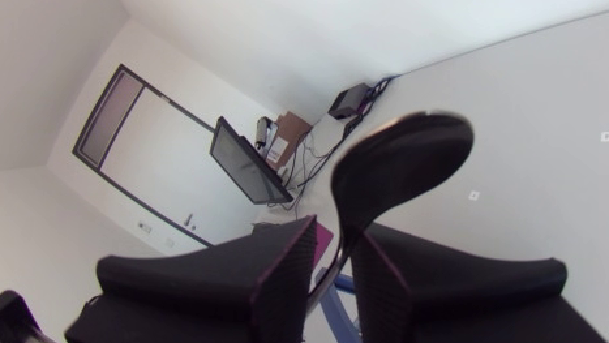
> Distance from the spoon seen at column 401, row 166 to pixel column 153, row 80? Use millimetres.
3066 millimetres
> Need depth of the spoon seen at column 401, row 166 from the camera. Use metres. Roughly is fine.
0.07 metres
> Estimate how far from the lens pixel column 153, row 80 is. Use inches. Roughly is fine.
101 inches
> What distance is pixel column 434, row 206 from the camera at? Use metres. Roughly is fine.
0.49 metres
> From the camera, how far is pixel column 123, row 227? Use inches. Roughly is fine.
103 inches
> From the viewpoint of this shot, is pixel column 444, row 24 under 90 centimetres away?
yes
